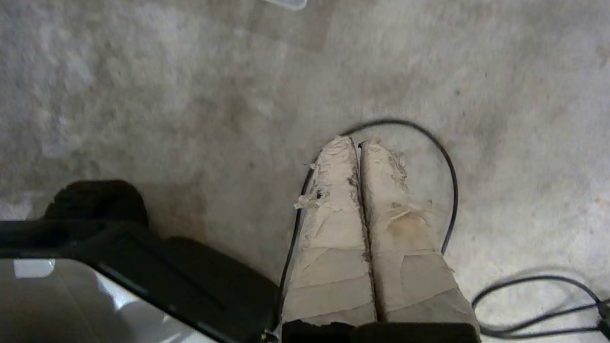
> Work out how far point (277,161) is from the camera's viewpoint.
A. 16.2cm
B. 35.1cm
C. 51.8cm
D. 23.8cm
C.
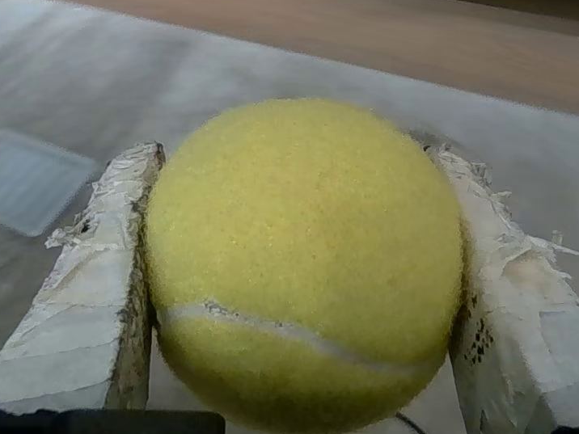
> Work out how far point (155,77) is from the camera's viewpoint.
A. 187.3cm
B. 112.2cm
B.
